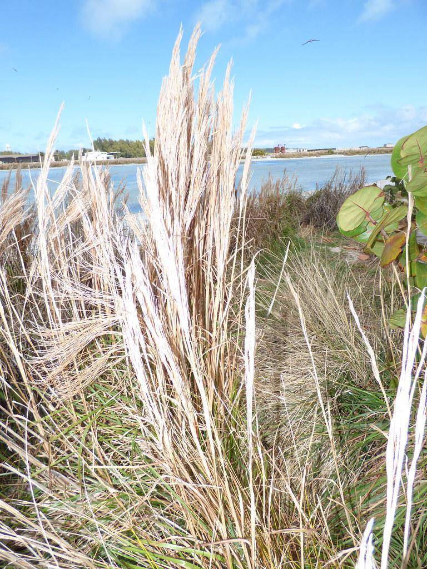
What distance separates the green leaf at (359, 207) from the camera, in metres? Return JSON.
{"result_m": 1.3}
